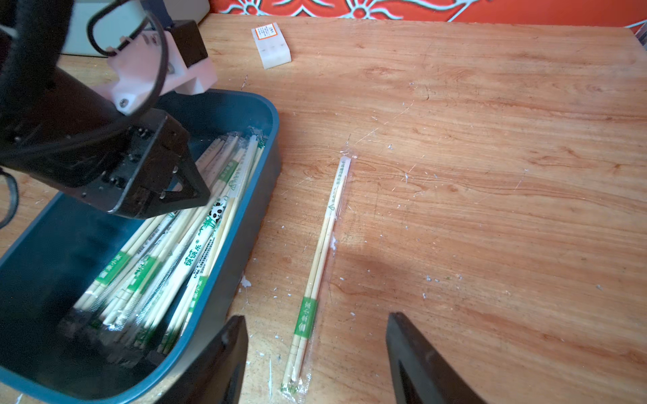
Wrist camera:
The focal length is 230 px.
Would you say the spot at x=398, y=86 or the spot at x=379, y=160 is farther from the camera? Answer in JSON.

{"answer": "spot at x=398, y=86"}

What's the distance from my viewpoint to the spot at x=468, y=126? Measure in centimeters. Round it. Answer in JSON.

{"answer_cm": 28}

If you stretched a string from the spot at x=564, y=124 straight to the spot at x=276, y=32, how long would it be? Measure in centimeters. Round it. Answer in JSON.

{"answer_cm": 43}

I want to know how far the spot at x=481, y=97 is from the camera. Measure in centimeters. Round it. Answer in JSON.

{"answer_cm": 30}

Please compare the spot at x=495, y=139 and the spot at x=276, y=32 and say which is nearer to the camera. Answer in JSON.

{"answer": "spot at x=495, y=139"}

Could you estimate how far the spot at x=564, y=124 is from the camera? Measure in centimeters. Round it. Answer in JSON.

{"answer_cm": 27}

